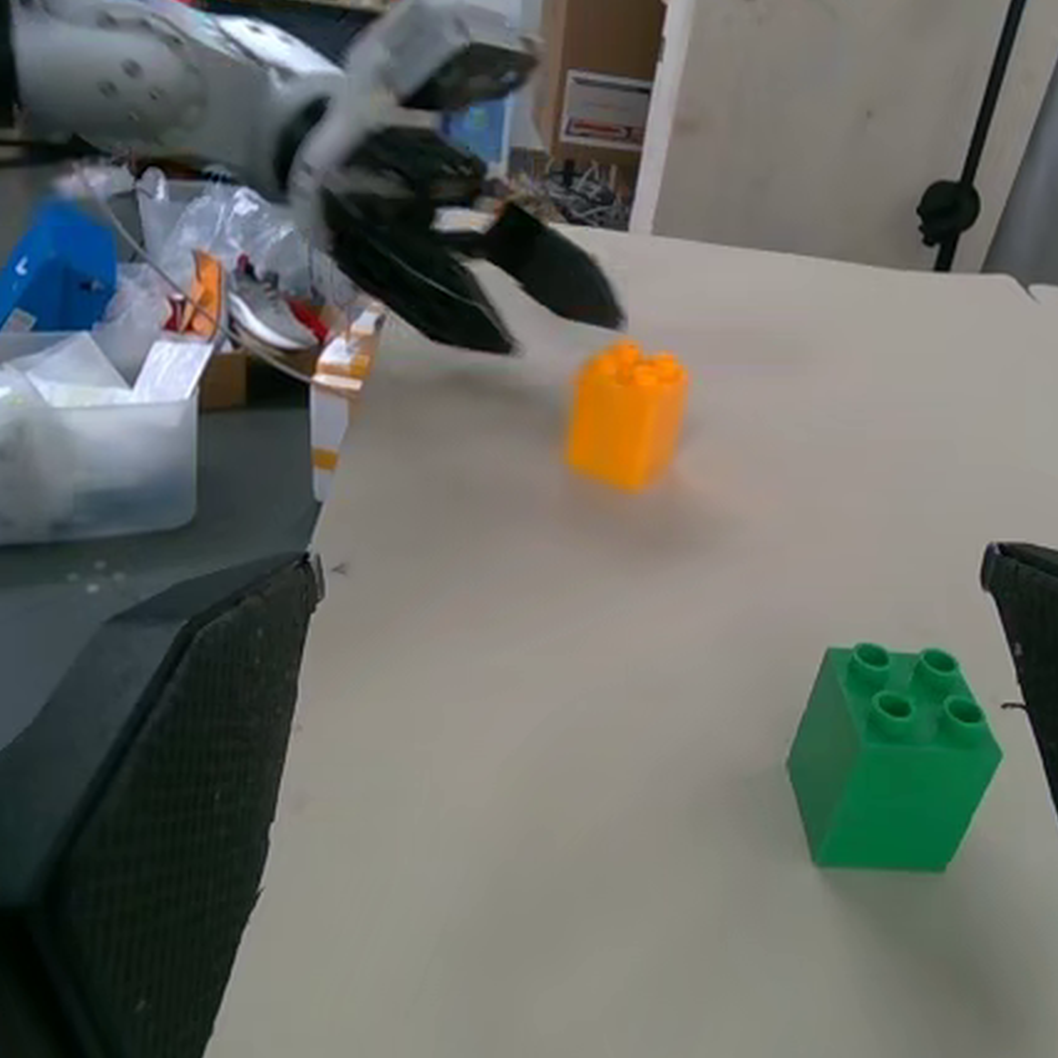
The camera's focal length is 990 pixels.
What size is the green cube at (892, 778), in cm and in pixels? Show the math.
True size ≈ 5.0 cm
Edge pixels: (886, 867), (901, 654)
Apparent size = √((901 - 886)² + (867 - 654)²) = 214 px
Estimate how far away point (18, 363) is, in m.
1.30
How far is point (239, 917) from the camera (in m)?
0.08
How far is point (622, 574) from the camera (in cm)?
31.6
